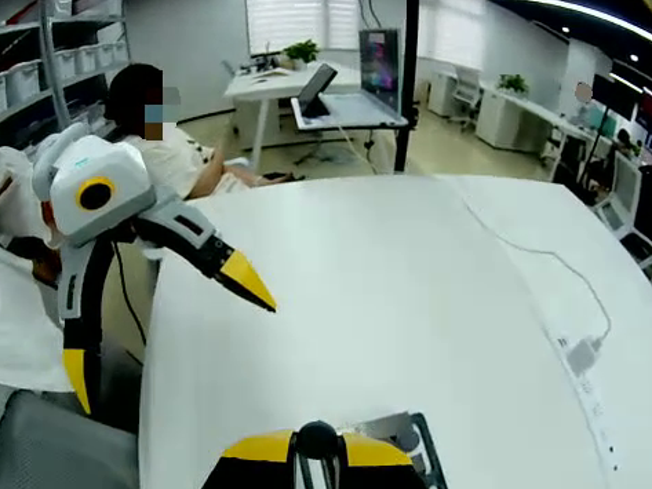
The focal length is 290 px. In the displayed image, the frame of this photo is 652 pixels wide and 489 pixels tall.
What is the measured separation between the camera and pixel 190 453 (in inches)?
8.64

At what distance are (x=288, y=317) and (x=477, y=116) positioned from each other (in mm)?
4087

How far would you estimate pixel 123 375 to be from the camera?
1.050 ft

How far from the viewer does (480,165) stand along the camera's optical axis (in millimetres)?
2587

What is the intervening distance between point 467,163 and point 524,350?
2.711m

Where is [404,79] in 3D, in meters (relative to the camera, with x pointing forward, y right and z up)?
(0.616, 0.192, 0.410)

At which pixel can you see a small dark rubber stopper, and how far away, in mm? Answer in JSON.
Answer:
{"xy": [317, 438], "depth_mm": 102}

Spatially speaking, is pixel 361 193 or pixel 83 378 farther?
pixel 361 193

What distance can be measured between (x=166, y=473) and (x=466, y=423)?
13.12 inches

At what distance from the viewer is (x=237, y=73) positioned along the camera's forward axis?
8.311 ft

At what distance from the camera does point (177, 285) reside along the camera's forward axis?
0.395 meters

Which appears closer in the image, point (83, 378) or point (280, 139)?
point (83, 378)

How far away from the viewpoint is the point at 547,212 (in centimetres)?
61.4

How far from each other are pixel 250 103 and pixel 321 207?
2.244m

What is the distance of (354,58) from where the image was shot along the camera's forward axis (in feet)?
12.072

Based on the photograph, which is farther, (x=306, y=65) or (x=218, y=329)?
(x=306, y=65)

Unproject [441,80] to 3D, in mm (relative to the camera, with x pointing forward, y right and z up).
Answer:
(3485, 1644, 2403)

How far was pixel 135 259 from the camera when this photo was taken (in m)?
1.450
